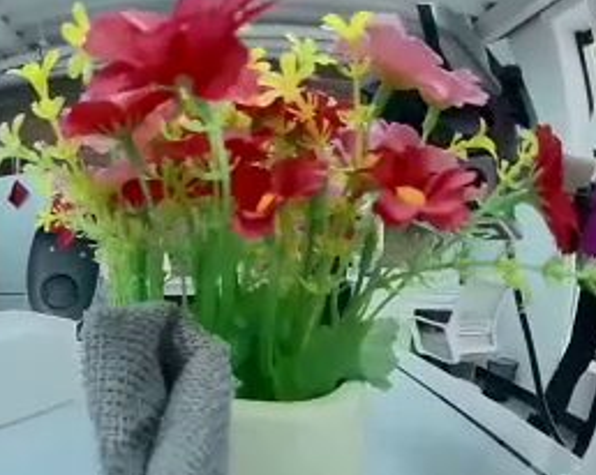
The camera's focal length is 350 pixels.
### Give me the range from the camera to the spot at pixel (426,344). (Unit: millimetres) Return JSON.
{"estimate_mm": 2389}

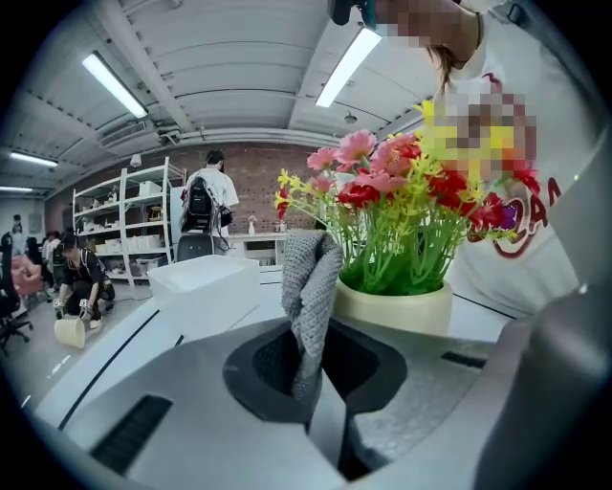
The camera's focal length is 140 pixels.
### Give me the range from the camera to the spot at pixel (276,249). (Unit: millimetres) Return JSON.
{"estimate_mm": 2376}

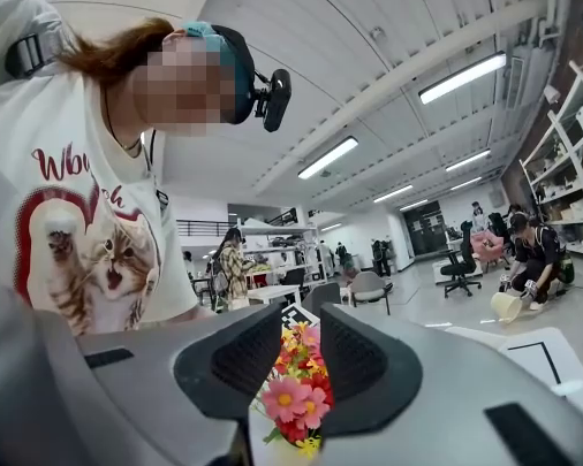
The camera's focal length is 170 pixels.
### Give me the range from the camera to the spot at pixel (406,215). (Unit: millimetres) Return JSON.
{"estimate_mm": 5197}

